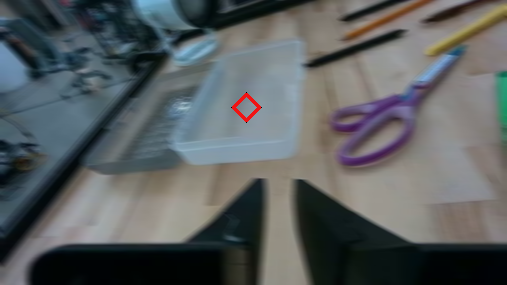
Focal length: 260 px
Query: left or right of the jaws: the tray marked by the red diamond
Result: left
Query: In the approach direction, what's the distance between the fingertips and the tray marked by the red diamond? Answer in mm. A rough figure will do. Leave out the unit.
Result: 244
